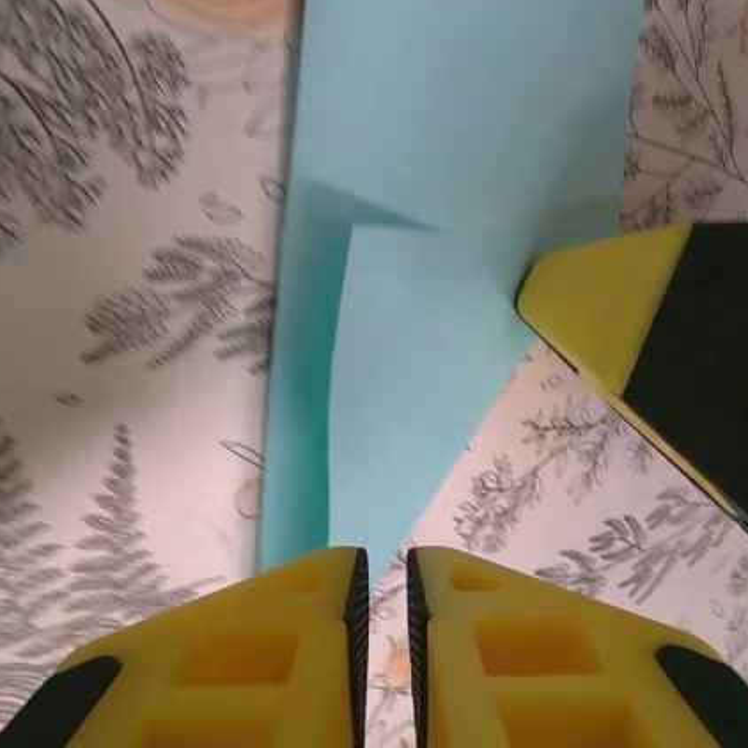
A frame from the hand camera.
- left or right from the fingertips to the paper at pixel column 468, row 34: right
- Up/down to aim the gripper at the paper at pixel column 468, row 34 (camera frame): up
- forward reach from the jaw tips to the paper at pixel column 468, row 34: 84 millimetres
